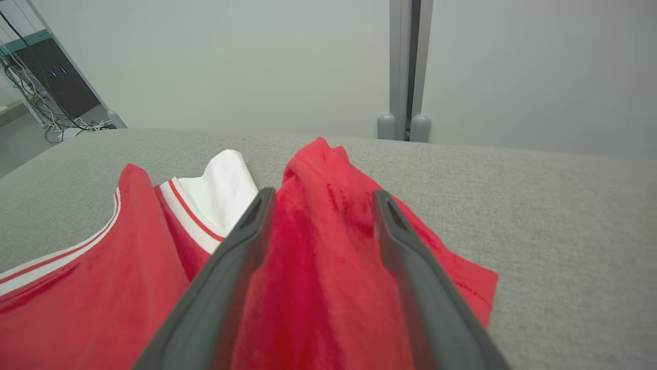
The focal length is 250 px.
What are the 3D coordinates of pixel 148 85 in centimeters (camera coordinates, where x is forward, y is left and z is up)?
(71.3, 52.1, 28.3)

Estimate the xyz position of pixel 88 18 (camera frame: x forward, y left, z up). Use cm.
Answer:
(61.1, 61.9, 42.6)

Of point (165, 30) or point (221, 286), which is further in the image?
point (165, 30)

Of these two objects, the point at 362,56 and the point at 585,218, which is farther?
the point at 362,56

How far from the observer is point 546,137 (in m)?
0.448

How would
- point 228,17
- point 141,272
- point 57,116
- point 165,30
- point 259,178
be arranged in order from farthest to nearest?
1. point 57,116
2. point 165,30
3. point 228,17
4. point 259,178
5. point 141,272

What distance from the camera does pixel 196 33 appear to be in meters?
0.546

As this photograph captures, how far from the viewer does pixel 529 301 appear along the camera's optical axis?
0.131m

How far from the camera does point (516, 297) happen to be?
0.437 ft

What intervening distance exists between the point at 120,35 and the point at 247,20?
1.309ft

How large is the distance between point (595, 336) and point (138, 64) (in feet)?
3.088

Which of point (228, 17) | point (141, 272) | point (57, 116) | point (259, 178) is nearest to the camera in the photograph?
point (141, 272)

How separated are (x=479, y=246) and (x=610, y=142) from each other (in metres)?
0.483

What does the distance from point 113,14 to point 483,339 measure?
2.896 feet

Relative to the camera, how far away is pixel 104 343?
5.36 inches

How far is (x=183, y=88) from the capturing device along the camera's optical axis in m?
0.675

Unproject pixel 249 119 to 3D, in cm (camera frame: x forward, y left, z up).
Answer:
(67.2, 21.1, 17.0)

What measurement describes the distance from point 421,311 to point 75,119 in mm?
2189

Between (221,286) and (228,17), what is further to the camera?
(228,17)

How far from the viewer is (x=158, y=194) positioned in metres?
0.226

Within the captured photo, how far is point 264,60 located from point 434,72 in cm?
34.6

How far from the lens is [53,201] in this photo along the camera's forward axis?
0.892 ft

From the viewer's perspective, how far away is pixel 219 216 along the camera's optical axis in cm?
20.2
